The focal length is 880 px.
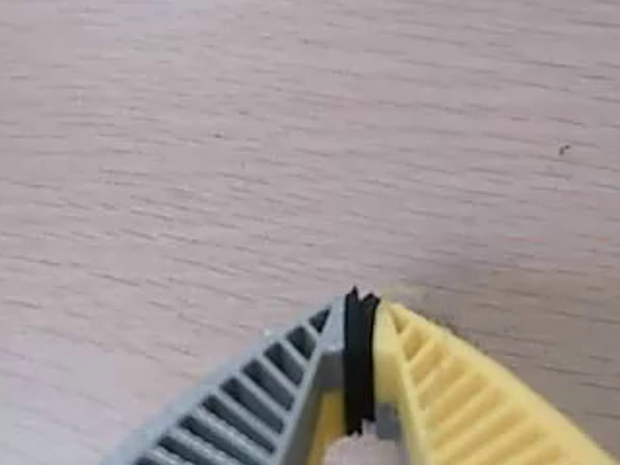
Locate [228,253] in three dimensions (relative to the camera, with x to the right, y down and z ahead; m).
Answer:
(-0.013, 0.003, 0.147)

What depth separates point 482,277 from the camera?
14.2 cm

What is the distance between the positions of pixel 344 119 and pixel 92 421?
0.06 metres

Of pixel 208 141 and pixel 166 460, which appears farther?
pixel 208 141

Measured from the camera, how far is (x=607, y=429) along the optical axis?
0.14 m

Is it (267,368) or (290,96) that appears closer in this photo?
(267,368)

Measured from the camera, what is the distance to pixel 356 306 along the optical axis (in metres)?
0.13

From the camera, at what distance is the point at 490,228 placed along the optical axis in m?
0.14

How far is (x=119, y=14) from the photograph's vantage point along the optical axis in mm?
152

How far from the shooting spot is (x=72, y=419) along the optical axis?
0.488ft

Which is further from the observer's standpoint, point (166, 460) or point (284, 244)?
point (284, 244)

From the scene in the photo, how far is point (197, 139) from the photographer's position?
0.15 metres

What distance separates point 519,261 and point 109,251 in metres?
0.07

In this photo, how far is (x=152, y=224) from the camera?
0.15 metres

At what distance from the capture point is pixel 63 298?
15.0cm

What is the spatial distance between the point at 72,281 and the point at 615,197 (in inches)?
3.53

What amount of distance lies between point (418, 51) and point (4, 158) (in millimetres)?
71

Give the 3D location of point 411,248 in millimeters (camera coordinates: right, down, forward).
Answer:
(16, 3, 143)

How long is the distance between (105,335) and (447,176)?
61mm

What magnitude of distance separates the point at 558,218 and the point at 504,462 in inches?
2.36

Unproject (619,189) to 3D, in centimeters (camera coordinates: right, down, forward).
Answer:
(5.1, -0.7, 14.1)
